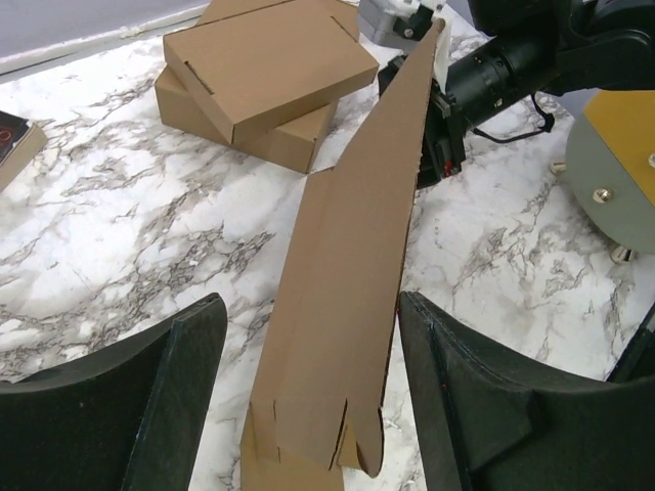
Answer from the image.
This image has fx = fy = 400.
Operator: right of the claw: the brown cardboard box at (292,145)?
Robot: No
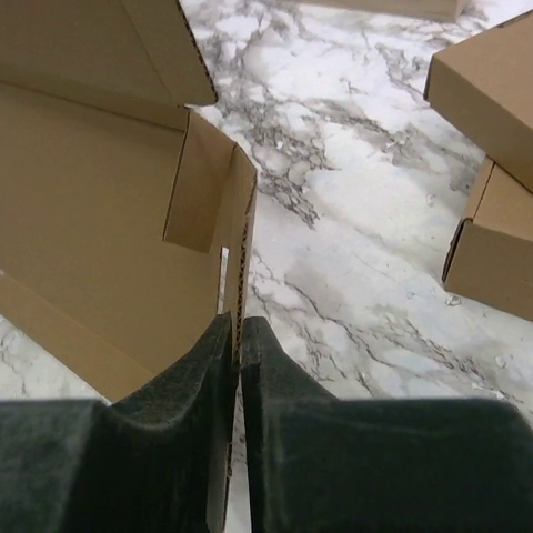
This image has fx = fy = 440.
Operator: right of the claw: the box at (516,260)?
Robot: Yes
